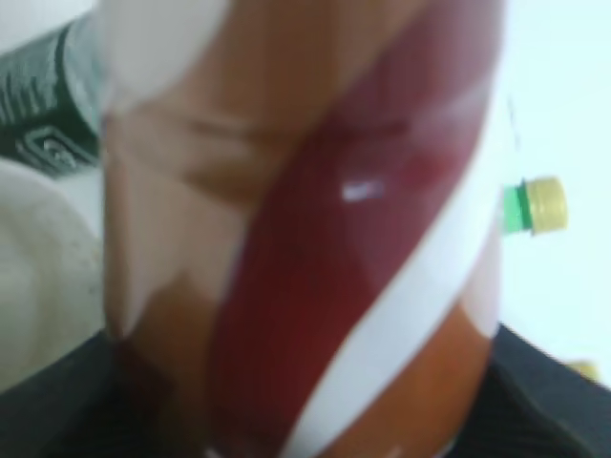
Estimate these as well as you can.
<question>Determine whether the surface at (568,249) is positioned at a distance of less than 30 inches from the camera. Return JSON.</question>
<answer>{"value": true}</answer>
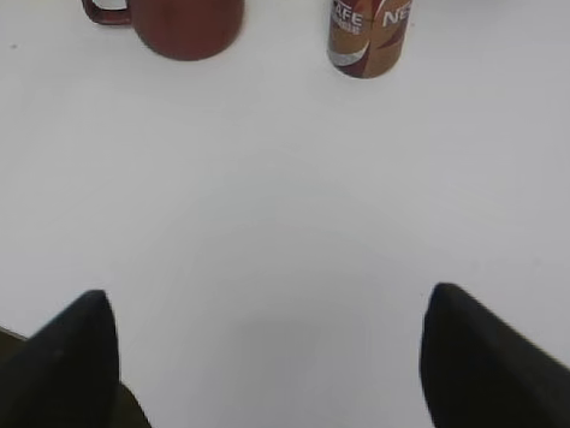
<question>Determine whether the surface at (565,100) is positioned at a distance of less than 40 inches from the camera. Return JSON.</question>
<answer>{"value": true}</answer>
